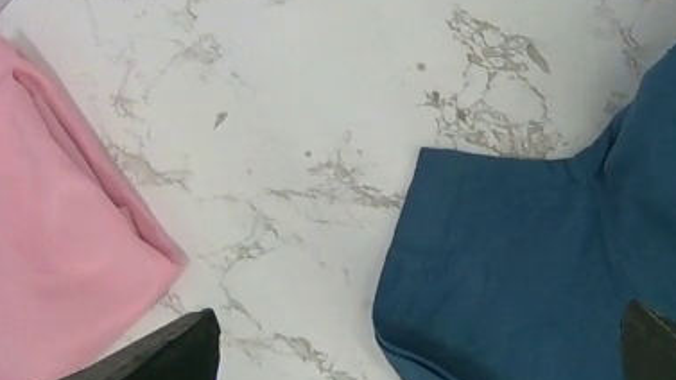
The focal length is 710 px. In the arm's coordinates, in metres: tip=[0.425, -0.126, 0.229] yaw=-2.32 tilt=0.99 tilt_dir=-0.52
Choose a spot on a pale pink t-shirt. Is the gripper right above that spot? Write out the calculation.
Pale pink t-shirt: at (2, 251)
Going straight down, the gripper lands at: (564, 299)
Error right in the image: about -0.335 m
Error up in the image: about 0.028 m
Image right, in the arm's axes = (cos(yaw), sin(yaw)) = (cos(-2.32), sin(-2.32)) = (-0.681, -0.732)
Image up, in the arm's axes = (-sin(yaw), cos(yaw)) = (0.732, -0.681)
Move = error right * image right + error up * image up = -0.335 * (-0.681, -0.732) + 0.028 * (0.732, -0.681) = (0.249, 0.226) m
Target = tip + move = (0.425, -0.126) + (0.249, 0.226) = (0.674, 0.100) m
Length of the move = sqrt(0.249^2 + 0.226^2) = 0.336 m
Lined up (within 0.02 m)? 0.336 >= 0.02, so no
